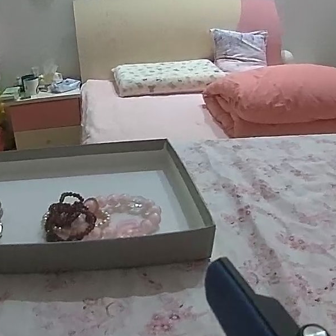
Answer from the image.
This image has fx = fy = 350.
the point at column 111, row 146 to the point at column 305, row 0 dist (m):
2.64
estimated depth of the point at column 308, row 0 (m):
2.40
the point at column 305, row 0 depth from viewpoint (m):
2.40
the point at column 228, row 97 → the point at column 291, row 179 length (m):
1.04
